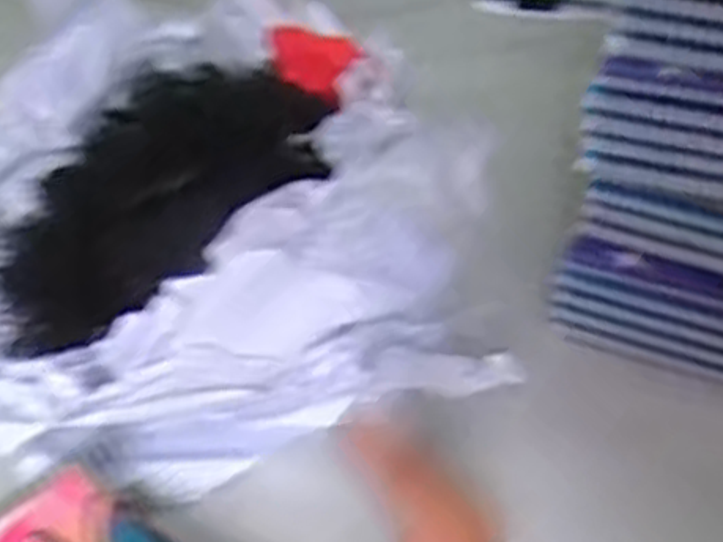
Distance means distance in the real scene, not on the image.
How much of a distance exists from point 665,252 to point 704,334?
48 mm

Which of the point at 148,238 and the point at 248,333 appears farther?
the point at 148,238

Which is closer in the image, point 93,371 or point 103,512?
point 103,512

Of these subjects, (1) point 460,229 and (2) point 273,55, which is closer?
(1) point 460,229

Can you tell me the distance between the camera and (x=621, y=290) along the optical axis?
0.57 m

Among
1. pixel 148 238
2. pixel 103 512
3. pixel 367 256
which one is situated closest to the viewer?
pixel 103 512

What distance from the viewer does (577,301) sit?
58.0 centimetres

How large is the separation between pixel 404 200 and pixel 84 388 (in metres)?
0.17

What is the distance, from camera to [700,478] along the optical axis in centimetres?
52.7

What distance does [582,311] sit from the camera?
580mm

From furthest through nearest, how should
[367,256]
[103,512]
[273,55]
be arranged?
[273,55] > [367,256] > [103,512]

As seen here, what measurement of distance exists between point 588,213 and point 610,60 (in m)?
0.09

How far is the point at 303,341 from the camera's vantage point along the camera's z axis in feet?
1.61

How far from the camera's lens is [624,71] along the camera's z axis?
49.9cm

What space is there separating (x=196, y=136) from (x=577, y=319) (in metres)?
0.23

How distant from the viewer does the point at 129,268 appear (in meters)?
0.54

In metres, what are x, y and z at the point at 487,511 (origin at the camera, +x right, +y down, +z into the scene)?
(0.059, 0.112, 0.489)

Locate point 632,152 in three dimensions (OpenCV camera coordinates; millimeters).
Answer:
(132, -58, 518)

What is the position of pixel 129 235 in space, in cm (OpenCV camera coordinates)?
(-11.7, -1.8, 54.0)

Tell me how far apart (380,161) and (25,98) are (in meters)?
0.24

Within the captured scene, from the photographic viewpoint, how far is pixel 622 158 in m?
0.52

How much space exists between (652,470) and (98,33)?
397 mm

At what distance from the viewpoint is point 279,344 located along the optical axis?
49.0 cm
